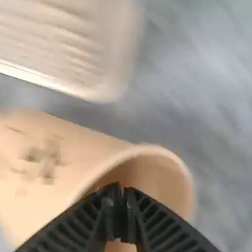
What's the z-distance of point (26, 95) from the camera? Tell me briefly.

Depth: 21.8 cm.

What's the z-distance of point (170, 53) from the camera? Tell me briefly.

Depth: 22.2 cm.

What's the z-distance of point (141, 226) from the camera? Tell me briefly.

Depth: 10.7 cm.

